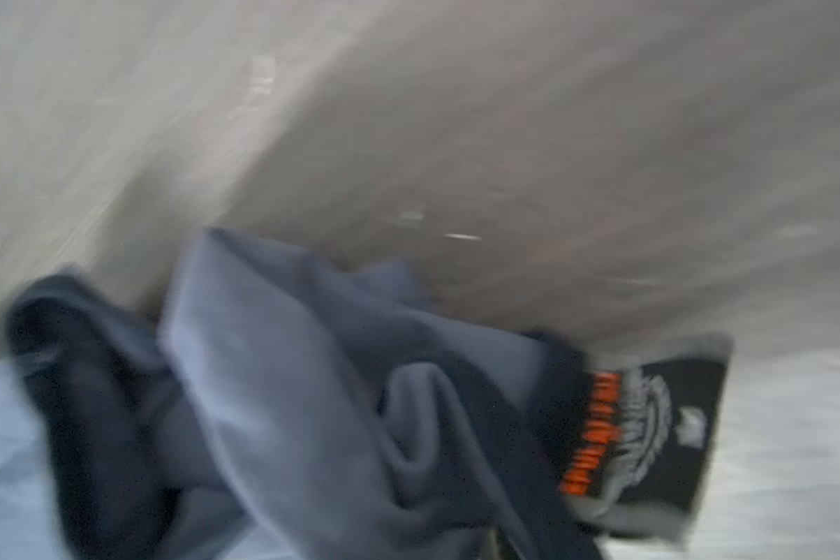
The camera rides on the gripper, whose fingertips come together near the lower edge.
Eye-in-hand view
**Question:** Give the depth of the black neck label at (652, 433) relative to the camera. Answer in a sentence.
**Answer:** It's about 113 millimeters away.

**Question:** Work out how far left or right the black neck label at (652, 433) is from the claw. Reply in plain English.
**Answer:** 54 millimeters right to line up with the black neck label at (652, 433).

